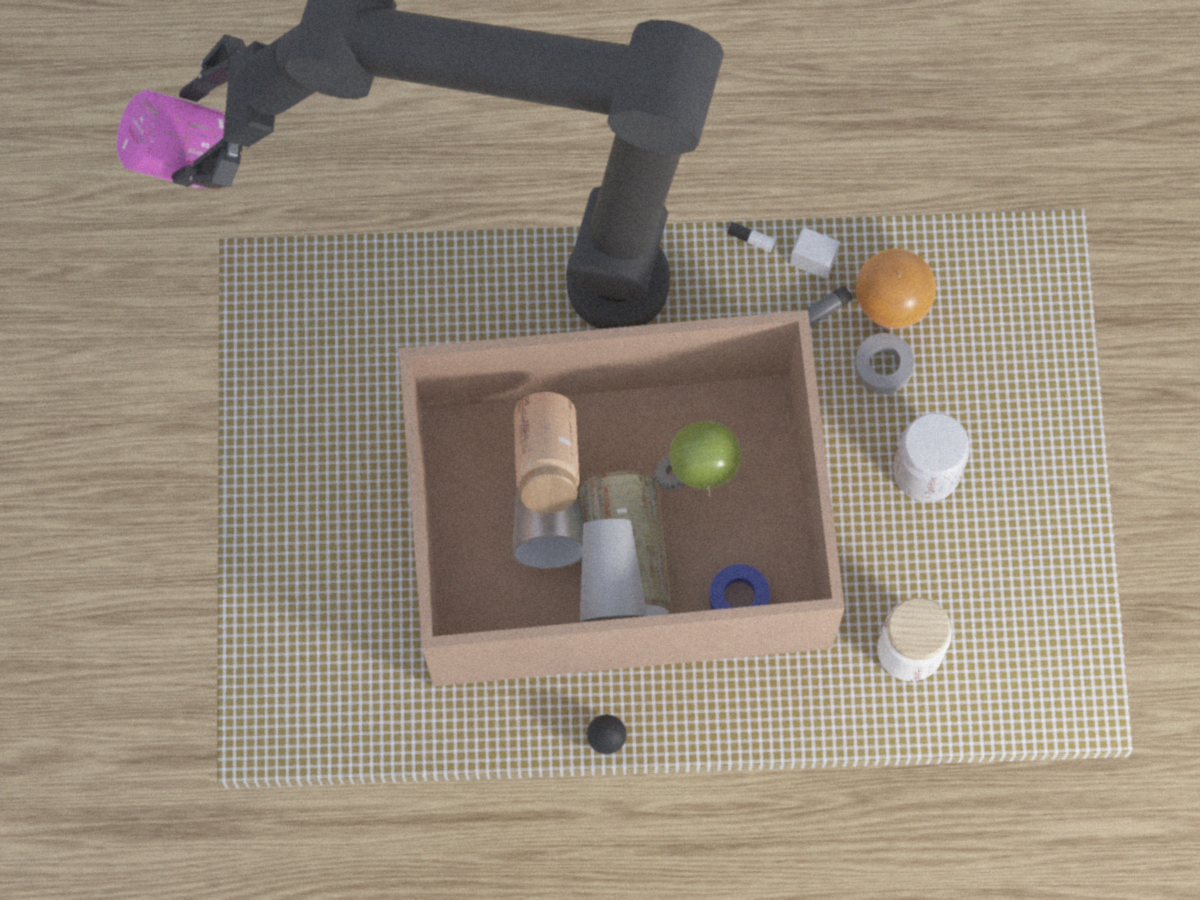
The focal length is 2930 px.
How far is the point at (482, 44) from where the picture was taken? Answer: Somewhere near 260 centimeters.
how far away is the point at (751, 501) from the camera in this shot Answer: Around 297 centimeters.
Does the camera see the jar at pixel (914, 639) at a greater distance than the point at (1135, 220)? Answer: No.
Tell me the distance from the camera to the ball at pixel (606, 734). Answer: That's 287 centimeters.
